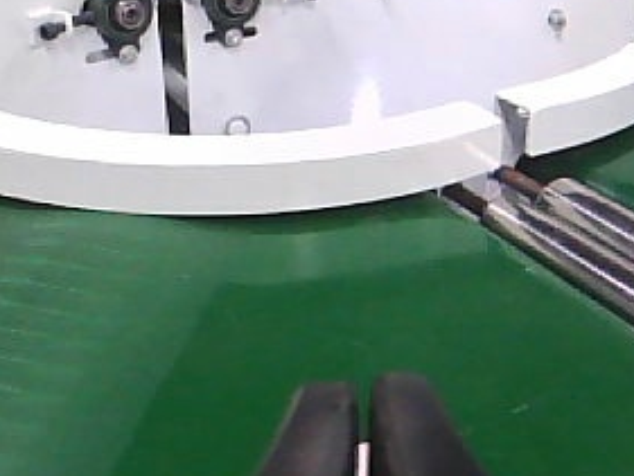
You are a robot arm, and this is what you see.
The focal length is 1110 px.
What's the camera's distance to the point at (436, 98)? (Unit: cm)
It's about 112 cm away.
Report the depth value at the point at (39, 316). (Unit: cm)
Roughly 55 cm from the viewpoint.
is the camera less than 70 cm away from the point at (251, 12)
No
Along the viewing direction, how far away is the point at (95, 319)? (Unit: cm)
About 55 cm from the camera.
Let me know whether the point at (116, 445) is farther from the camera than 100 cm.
No
